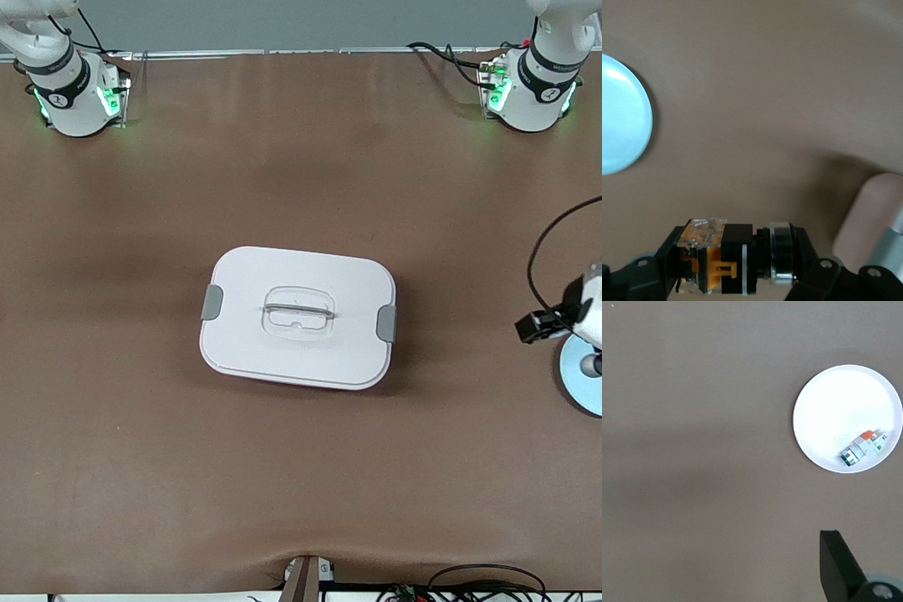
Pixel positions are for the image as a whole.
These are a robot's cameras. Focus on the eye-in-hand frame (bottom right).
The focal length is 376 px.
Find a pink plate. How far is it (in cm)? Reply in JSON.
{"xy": [832, 415], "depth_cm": 64.1}
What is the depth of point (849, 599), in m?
0.112
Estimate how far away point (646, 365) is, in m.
0.653
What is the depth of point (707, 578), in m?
0.683
